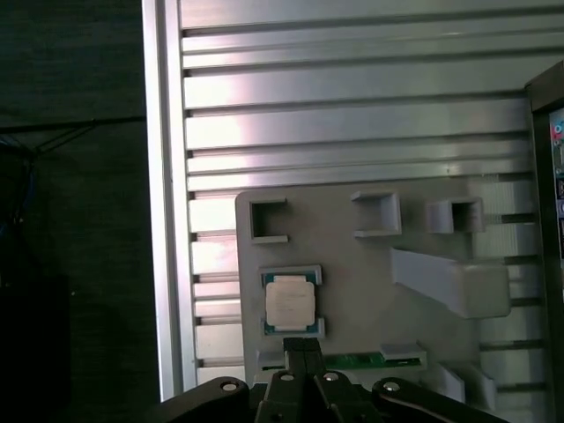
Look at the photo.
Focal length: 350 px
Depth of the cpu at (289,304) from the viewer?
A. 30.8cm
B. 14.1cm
A.
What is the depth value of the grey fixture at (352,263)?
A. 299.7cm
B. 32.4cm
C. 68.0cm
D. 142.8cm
B.
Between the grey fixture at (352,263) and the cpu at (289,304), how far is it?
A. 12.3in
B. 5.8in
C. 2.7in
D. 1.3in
C.
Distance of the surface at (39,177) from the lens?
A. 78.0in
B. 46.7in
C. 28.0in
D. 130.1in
B.
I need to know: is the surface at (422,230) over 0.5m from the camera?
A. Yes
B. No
B.
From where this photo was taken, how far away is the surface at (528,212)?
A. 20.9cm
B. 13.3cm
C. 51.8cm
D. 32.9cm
D.
